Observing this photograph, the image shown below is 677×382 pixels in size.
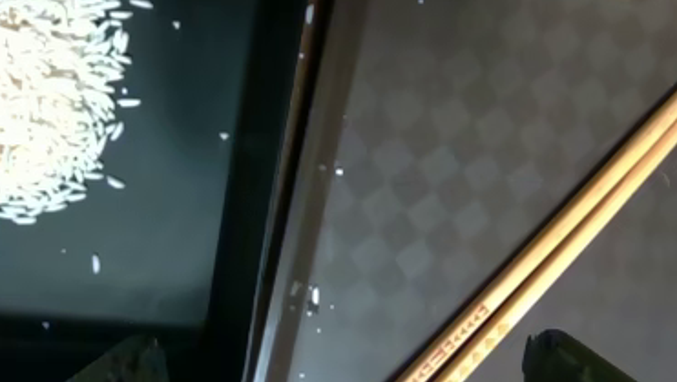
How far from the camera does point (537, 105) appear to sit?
0.215m

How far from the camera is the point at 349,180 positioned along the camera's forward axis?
0.205 metres

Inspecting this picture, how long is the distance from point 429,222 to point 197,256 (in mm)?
82

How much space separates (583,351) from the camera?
0.274 feet

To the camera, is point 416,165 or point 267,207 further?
point 416,165

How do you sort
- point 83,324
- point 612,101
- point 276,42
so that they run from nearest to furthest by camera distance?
1. point 276,42
2. point 83,324
3. point 612,101

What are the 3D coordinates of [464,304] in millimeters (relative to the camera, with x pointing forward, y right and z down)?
(228, 48, 43)

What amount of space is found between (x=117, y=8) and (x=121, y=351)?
124mm

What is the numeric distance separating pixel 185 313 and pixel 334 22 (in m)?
0.109

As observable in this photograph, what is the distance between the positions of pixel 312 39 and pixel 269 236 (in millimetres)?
65

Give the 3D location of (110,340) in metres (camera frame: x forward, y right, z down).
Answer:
(0.200, -0.076, 0.050)

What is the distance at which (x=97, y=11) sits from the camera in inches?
6.83

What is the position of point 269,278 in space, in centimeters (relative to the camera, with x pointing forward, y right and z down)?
(20.7, -2.4, 3.0)

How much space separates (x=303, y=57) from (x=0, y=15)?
89 millimetres

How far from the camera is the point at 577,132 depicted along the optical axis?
221 millimetres

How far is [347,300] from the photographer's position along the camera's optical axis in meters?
0.216

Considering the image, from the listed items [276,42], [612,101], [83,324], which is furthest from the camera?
[612,101]

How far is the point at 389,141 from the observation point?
0.205m

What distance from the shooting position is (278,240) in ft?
0.668

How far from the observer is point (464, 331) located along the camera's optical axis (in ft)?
0.749

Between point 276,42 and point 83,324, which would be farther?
point 83,324

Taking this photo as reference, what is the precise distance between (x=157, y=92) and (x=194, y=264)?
2.29 inches

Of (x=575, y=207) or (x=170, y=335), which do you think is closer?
(x=170, y=335)
